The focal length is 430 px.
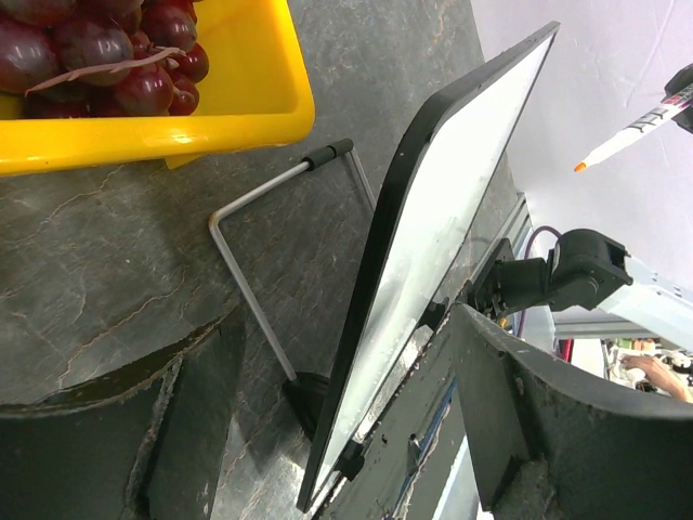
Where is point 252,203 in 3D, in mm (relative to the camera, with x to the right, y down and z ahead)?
(-57, -33, 242)

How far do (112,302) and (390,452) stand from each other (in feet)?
0.775

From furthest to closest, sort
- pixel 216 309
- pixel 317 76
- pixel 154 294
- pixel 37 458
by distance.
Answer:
pixel 317 76 → pixel 216 309 → pixel 154 294 → pixel 37 458

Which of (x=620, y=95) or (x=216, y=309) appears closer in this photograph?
(x=216, y=309)

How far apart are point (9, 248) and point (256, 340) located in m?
0.118

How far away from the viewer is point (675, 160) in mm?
669

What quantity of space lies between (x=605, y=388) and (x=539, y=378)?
0.011m

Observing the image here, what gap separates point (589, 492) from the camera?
0.067 metres

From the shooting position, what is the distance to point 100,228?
0.172 metres

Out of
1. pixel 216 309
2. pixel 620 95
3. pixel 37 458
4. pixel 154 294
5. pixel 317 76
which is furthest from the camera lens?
pixel 620 95

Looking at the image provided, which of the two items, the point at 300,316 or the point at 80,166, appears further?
the point at 300,316

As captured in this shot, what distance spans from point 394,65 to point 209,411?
38.7 centimetres

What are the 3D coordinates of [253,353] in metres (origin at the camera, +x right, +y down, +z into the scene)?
(-0.054, 0.050, 0.229)

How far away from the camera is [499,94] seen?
0.163 m

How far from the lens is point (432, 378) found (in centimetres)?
39.7

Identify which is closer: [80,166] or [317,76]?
[80,166]

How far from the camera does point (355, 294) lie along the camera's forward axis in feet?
0.373

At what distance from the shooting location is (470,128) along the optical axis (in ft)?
0.449

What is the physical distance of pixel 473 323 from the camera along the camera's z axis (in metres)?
0.128

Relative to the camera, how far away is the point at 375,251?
0.104 m

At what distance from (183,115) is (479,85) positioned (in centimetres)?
13.4

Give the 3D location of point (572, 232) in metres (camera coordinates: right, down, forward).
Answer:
(0.264, -0.035, 0.509)

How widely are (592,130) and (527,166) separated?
117 mm
